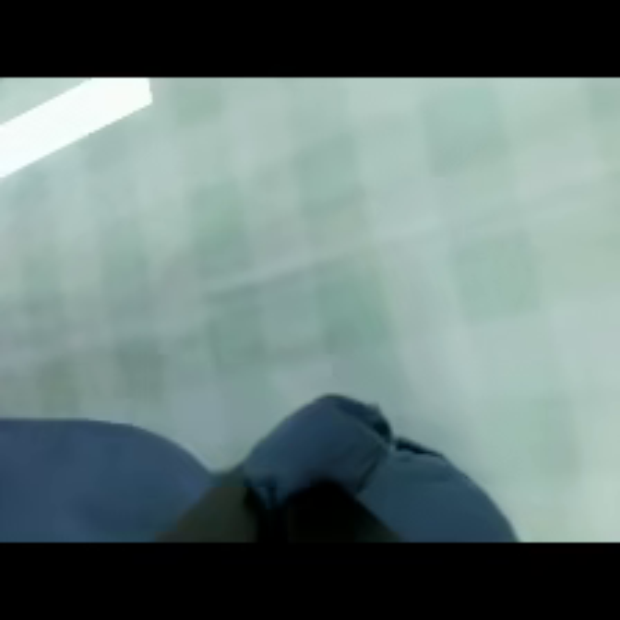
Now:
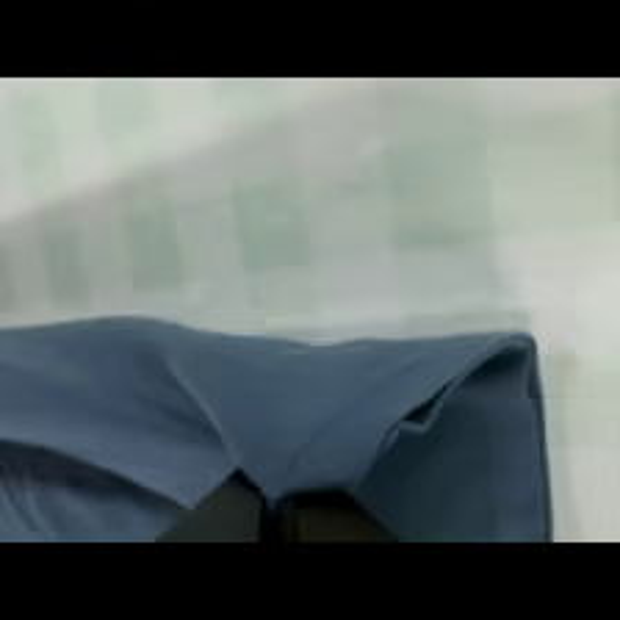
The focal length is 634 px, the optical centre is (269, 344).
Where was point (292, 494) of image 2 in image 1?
on the gripper
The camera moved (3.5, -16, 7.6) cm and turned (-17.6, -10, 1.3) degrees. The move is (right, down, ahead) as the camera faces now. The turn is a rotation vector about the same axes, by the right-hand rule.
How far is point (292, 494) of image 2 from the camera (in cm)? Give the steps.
In image 1: it moves with the camera, so can't triangulate
Depth by eye ≈ 16.4 cm
